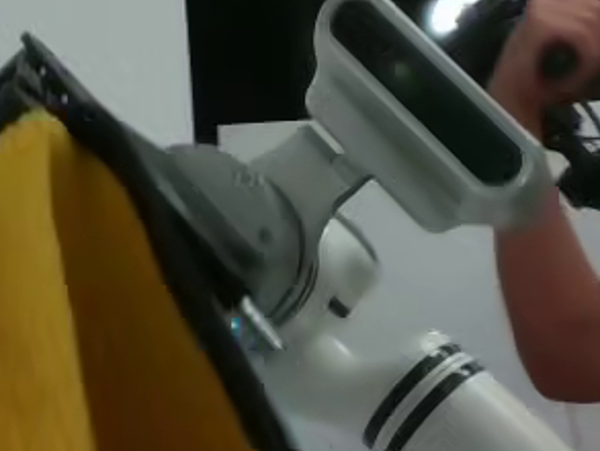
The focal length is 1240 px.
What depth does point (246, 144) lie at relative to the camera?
160.9 centimetres

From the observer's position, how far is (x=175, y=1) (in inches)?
41.71

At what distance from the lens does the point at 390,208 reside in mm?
1573

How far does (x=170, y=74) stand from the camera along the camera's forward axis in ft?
3.380

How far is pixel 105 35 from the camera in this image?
3.386ft

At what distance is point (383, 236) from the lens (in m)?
1.557

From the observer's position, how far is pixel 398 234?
1.562m

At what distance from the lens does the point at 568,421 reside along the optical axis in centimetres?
148.5

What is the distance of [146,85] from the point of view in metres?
1.021
